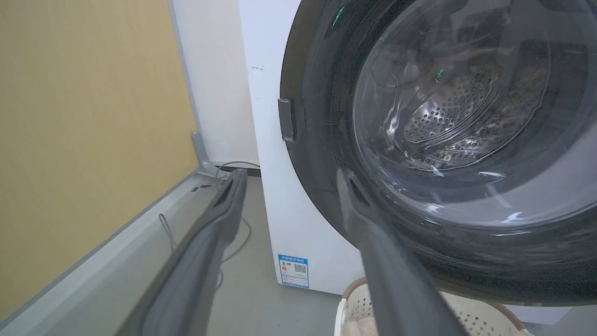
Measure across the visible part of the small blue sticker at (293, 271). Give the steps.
Physical size: about 6.9 cm
Opposite edges: (280, 271), (308, 271)
Size in the image = 308 - 280 = 28 px
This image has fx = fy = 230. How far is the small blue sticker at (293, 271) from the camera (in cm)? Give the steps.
Depth = focal length * physical size / size in the image = 230 * 6.9 / 28 = 56.7 cm
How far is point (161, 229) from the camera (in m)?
0.848
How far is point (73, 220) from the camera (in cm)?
60.2
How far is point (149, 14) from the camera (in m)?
0.724
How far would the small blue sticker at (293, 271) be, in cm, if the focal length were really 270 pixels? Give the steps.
Depth = focal length * physical size / size in the image = 270 * 6.9 / 28 = 66.5 cm
